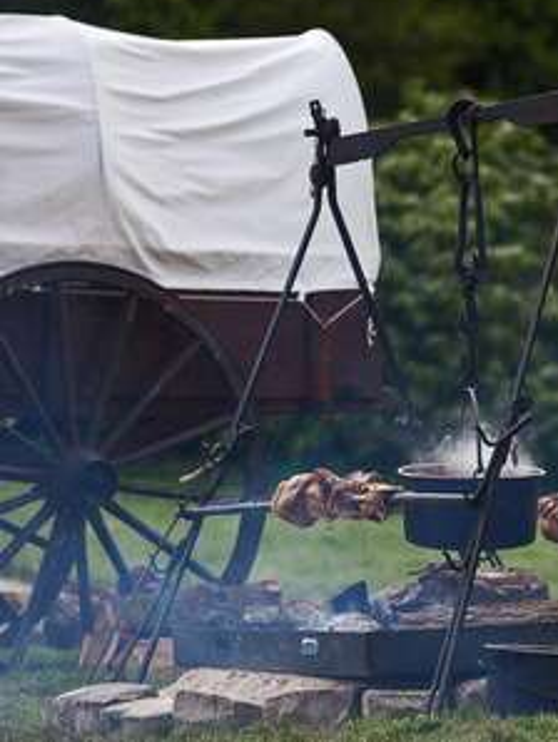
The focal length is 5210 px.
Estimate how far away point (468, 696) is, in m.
13.477
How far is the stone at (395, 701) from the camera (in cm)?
1343.7
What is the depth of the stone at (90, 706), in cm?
1358.6
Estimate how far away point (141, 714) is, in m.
13.383
